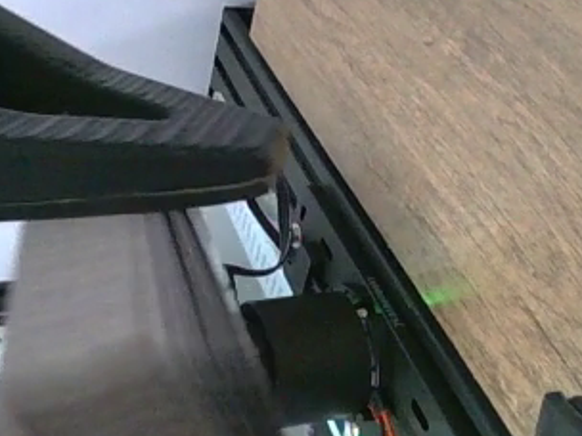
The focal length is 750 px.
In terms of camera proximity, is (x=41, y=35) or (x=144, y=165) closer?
(x=144, y=165)

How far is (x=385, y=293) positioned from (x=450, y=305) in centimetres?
4.6

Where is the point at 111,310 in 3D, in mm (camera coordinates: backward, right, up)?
(-65, -16, -8)

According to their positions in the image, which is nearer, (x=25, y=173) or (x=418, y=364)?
(x=25, y=173)

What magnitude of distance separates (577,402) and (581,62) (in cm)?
19.1

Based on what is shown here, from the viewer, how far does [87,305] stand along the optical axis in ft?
0.219

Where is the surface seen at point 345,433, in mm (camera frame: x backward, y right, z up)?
(-403, 29, -113)

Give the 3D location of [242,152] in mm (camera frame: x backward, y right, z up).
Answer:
(-89, -6, 8)

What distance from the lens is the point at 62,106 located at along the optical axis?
0.111 metres

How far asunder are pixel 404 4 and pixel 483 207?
4.22 inches

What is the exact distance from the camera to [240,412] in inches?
2.45

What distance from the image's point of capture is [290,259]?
46.6 cm

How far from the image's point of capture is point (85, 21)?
1.767 feet

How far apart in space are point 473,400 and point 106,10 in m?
0.383

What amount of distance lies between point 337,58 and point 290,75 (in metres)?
0.064

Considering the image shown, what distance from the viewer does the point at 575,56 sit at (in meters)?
0.253

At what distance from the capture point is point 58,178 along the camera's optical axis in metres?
0.085

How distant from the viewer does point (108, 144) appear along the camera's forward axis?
0.278 feet

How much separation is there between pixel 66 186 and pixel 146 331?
3.0 cm

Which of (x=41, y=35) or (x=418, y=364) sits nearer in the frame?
(x=41, y=35)

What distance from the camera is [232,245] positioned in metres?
0.582

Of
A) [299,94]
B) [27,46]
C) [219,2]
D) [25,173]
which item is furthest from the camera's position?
[219,2]

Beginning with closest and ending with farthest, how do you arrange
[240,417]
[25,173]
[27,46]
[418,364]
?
[240,417] → [25,173] → [27,46] → [418,364]
